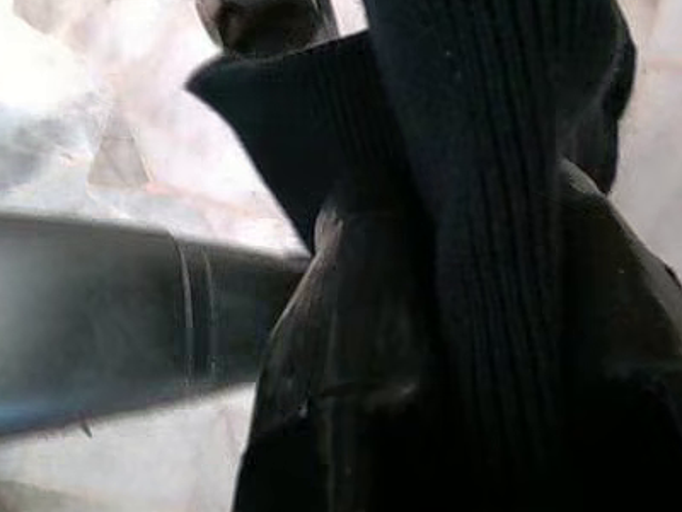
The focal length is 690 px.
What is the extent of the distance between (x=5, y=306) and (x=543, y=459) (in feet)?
0.829

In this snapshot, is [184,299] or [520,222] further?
[184,299]

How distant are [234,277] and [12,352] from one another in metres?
0.103

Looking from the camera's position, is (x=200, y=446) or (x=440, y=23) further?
(x=200, y=446)

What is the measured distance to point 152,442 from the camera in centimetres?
94.9

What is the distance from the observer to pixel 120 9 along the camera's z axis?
1053mm

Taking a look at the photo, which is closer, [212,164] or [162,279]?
[162,279]

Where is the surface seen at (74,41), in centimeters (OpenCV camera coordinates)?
(-40.2, -32.7, 107.4)

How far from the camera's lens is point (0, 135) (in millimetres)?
1092

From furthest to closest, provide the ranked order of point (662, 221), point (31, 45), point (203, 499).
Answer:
point (31, 45) > point (203, 499) > point (662, 221)

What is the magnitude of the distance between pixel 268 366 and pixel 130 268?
25.6 cm

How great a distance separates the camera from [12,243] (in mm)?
279

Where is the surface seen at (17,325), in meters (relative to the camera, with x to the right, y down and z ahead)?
(-0.119, 0.025, 0.272)

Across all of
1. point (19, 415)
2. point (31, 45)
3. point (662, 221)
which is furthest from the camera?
point (31, 45)

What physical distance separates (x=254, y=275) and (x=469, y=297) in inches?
11.57

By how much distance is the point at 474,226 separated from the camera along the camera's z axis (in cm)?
6.0

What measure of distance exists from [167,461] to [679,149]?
750 millimetres

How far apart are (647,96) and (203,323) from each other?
660mm

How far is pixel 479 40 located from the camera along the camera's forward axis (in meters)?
0.059

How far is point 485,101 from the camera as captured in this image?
0.060m

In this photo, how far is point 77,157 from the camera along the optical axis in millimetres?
1037

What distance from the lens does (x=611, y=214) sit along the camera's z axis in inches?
2.73

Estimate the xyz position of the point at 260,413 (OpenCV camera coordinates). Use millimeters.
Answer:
(-7, 14, 63)
